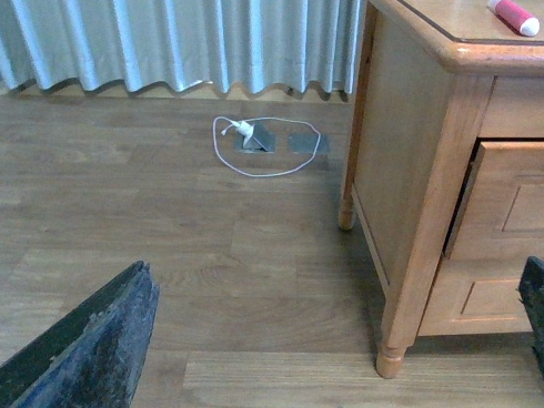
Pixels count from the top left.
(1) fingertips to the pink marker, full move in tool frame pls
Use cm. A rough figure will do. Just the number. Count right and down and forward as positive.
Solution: (+20, -1, +36)
